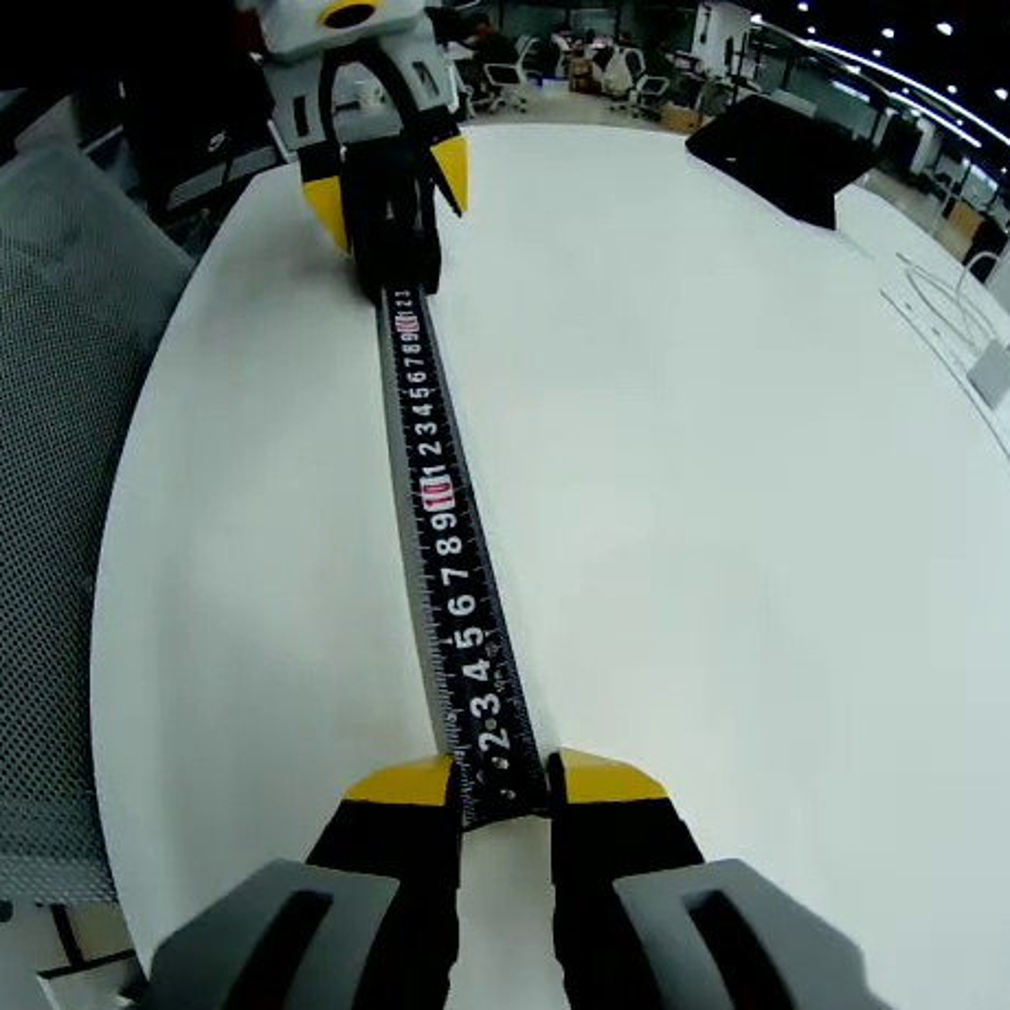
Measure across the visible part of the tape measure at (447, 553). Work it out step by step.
Actual span ≈ 2.7 cm
Endpoints: (404, 565), (485, 544)
Span in the image = √((485 − 404)² + (565 − 544)²) = 84 px
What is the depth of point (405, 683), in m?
0.136
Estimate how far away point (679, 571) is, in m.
0.151
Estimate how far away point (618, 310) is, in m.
0.218
